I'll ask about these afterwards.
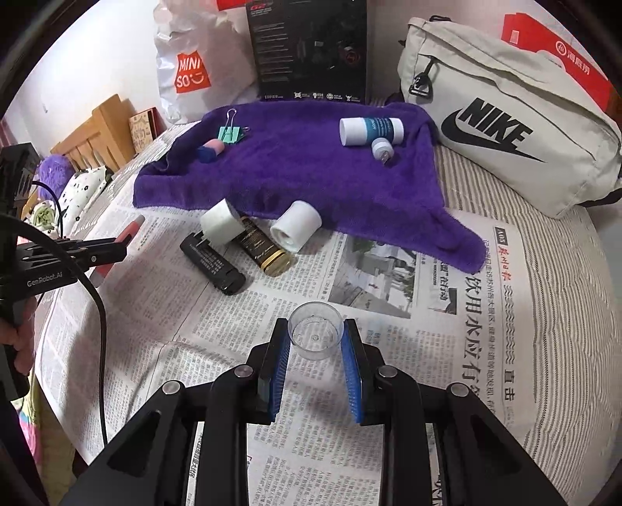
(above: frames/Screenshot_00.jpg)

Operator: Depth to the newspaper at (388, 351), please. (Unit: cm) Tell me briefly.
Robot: 14.4 cm from the camera.
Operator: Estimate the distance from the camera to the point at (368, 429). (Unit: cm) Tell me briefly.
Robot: It's roughly 11.5 cm from the lens.
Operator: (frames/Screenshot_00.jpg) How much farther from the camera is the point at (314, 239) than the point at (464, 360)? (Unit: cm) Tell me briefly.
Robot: That's about 6.8 cm.
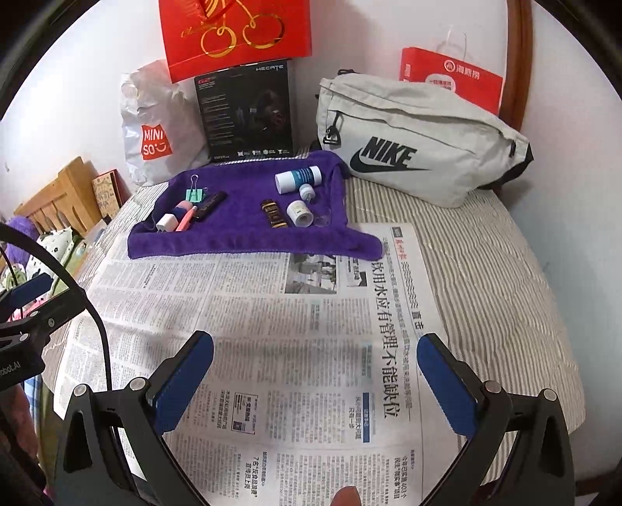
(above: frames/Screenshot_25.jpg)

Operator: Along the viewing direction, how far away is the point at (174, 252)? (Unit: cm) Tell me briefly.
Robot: 31.9 cm or so.
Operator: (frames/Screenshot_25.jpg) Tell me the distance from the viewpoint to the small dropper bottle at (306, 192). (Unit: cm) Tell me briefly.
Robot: 36.9 cm.
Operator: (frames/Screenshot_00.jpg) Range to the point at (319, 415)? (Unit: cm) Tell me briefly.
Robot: Somewhere near 12.2 cm.
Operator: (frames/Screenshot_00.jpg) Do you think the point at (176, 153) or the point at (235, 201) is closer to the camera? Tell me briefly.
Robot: The point at (235, 201), I think.
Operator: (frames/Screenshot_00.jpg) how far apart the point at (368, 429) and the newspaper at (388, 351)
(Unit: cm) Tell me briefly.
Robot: 5.3 cm
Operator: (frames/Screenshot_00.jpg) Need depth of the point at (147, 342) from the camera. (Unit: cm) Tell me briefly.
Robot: Somewhere near 14.9 cm.
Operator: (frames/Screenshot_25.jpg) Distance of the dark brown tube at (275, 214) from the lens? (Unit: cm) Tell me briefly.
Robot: Roughly 34.9 cm from the viewpoint.
